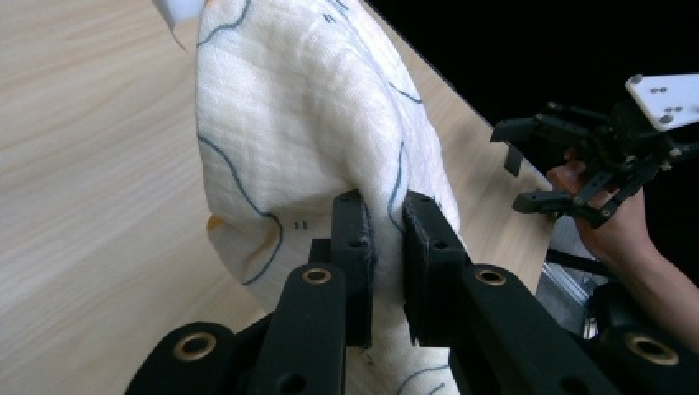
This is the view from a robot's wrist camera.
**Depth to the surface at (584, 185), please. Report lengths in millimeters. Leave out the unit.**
303

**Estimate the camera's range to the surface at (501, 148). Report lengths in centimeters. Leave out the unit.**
44.1

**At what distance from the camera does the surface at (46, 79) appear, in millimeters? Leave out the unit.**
228

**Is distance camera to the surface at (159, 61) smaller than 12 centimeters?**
no

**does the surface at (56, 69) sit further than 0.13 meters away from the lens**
yes

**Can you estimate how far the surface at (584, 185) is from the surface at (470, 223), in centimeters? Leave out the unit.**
10.2

